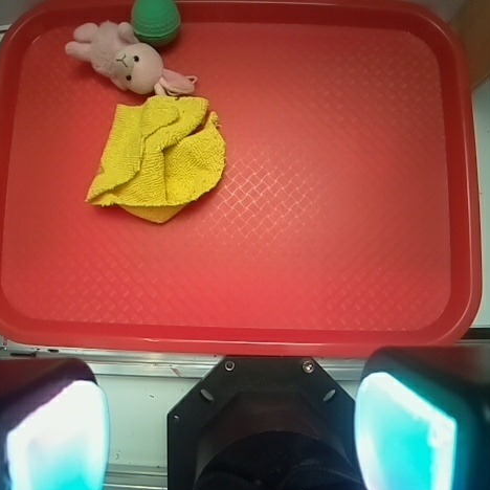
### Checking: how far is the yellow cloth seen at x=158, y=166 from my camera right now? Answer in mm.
260

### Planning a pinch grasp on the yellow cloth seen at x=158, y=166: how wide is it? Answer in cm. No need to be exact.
9

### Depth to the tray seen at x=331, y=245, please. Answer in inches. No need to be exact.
11

